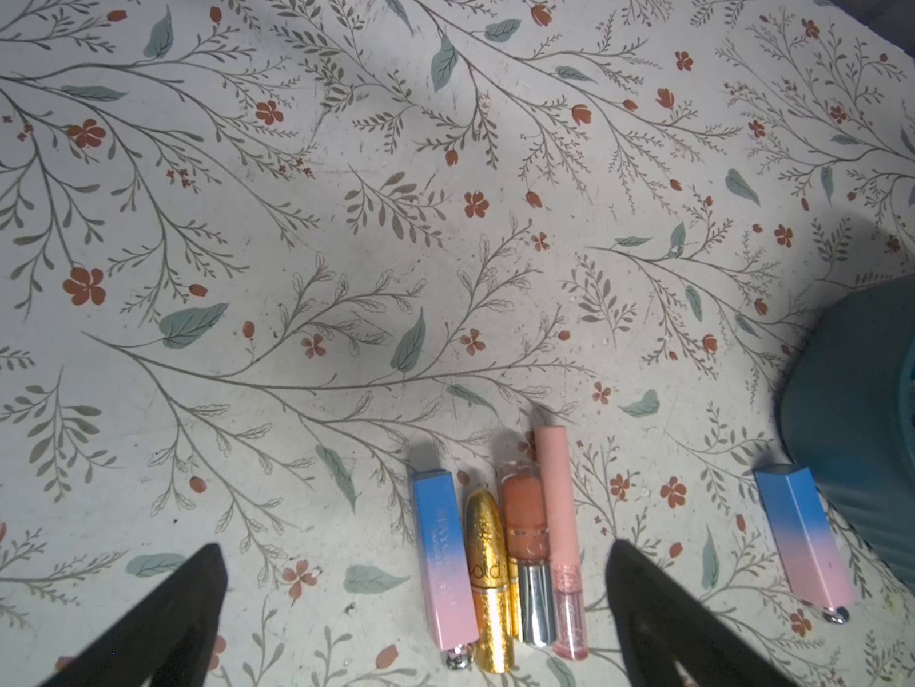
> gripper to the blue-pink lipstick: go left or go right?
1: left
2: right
2: right
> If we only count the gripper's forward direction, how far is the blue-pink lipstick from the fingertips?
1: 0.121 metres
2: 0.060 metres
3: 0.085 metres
3: 0.085 metres
